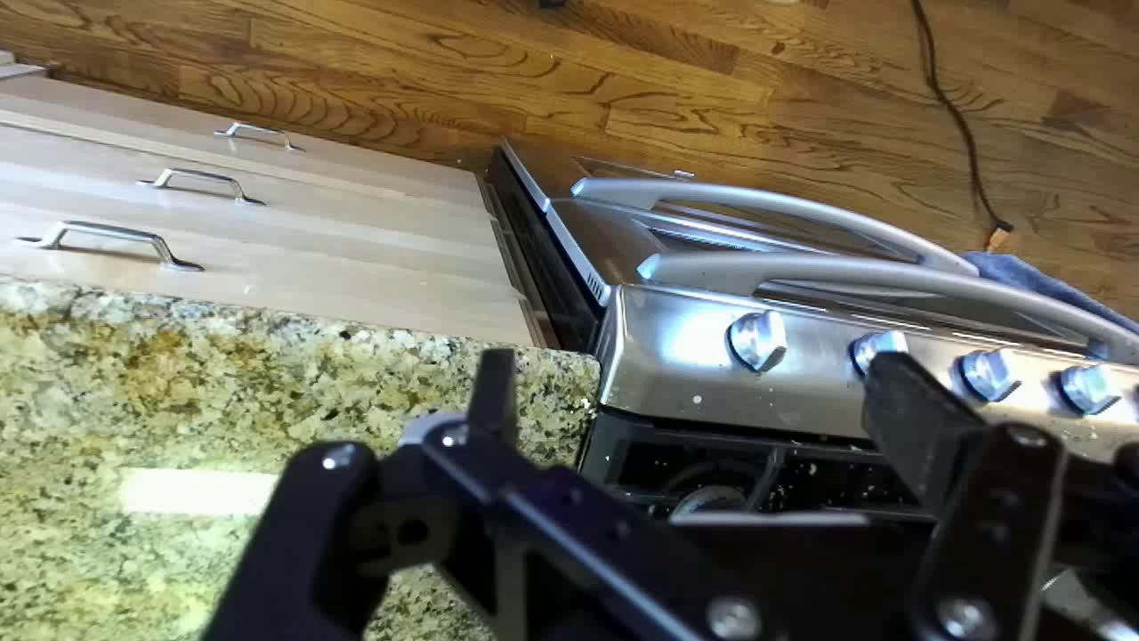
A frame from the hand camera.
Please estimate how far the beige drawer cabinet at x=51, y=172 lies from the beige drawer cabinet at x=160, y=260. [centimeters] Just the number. 24.6
